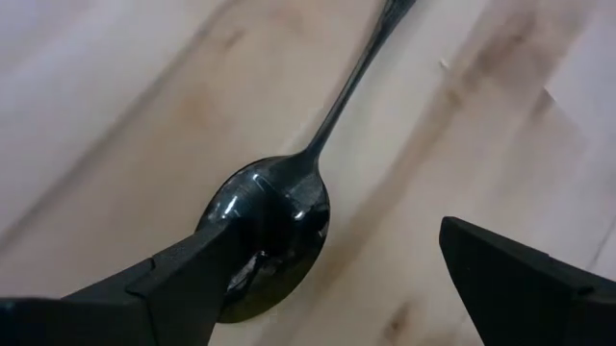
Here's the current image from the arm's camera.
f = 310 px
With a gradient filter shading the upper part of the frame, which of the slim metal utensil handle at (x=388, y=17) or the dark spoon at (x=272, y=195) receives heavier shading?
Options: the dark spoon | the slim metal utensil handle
the slim metal utensil handle
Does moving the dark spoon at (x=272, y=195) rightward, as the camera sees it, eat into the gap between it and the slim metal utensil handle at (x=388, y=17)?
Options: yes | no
yes
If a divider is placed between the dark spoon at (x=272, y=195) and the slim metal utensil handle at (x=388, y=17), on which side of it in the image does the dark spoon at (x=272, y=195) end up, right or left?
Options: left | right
left
